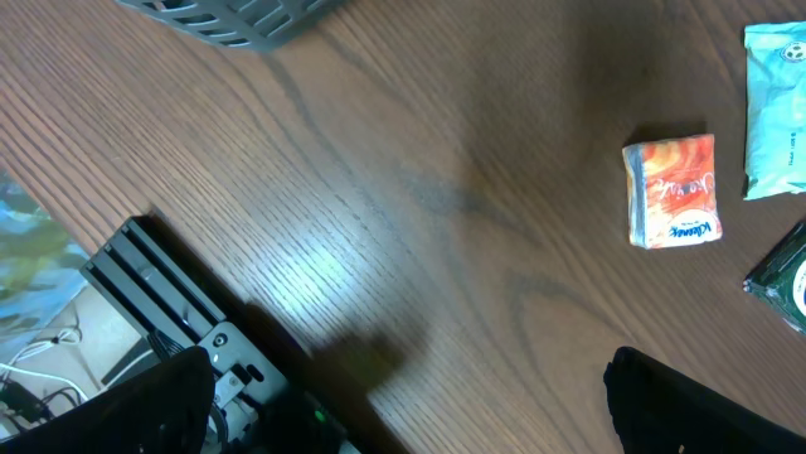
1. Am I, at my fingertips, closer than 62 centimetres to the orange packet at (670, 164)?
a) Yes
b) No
a
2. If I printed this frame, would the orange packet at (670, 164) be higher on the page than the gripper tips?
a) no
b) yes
b
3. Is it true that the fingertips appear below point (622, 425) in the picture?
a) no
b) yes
a
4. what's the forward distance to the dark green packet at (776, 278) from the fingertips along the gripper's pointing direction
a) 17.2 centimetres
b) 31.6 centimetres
a
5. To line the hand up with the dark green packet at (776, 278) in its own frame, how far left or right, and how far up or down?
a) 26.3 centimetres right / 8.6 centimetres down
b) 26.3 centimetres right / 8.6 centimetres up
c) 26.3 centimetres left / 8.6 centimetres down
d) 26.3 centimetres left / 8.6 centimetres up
a
